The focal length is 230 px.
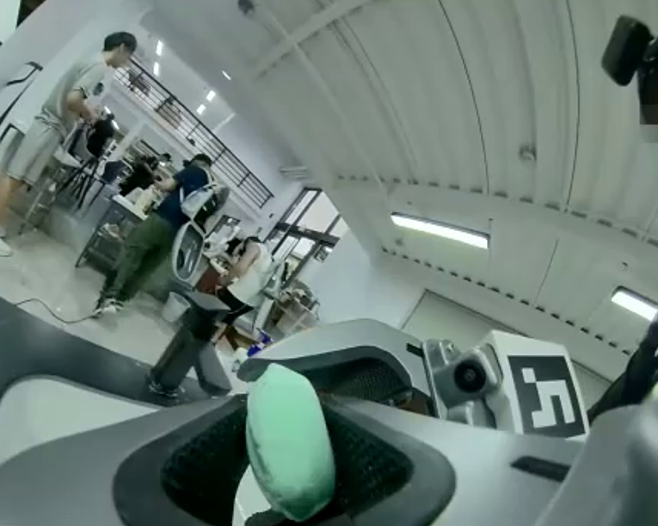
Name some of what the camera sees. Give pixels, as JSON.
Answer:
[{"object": "soap", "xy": [291, 439]}]

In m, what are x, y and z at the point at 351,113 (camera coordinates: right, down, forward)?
(0.282, -1.578, 2.288)

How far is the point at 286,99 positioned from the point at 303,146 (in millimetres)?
670

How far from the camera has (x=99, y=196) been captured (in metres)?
2.30

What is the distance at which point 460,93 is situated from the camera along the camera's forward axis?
4.817ft

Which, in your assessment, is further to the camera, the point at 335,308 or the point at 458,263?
the point at 335,308

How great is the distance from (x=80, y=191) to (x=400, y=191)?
4.04 m

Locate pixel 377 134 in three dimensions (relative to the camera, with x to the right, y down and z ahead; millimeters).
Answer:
(546, -1357, 2363)

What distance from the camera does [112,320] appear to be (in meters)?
1.30

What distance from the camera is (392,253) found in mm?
4719

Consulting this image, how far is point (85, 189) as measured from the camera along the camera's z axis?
6.197 feet

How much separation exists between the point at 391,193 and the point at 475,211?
101.9 centimetres

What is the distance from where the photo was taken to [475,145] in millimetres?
1767

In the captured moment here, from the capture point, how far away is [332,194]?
363.7 cm

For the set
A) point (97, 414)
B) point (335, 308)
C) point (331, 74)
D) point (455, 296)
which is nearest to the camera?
point (97, 414)

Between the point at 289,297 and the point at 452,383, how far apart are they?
183.87 inches

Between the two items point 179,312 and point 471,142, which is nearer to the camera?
point 471,142

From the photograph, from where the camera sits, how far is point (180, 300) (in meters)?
2.16
